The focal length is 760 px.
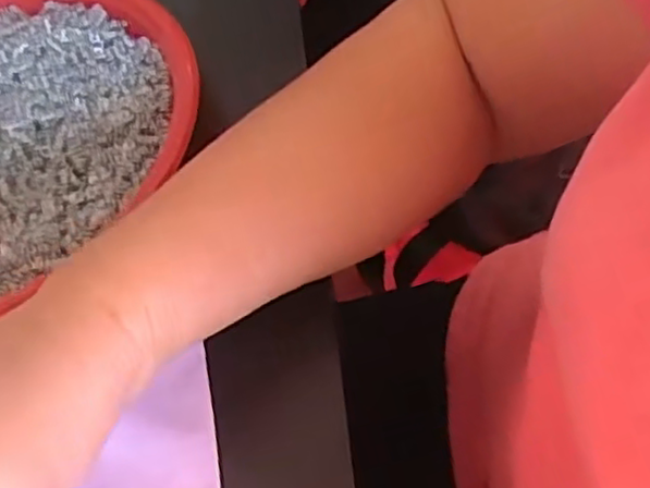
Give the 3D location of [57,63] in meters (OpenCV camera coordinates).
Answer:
(-0.144, -0.098, 0.417)

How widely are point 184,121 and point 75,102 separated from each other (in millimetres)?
62

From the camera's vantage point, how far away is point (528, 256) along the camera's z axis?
524 mm

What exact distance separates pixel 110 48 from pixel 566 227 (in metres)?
0.274

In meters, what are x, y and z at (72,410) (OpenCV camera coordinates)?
(-0.079, 0.052, 0.242)

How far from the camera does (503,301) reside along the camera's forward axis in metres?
0.481

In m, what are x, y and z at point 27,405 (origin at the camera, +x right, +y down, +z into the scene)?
(-0.090, 0.049, 0.233)

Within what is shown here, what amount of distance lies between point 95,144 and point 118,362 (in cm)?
17.0

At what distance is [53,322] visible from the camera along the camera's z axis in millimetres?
252

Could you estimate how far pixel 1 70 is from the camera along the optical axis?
0.419 metres

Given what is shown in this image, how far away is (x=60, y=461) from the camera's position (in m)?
0.236

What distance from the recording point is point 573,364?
0.879 ft

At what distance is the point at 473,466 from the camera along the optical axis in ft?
1.417

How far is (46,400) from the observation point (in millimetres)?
238

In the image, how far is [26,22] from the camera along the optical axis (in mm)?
443
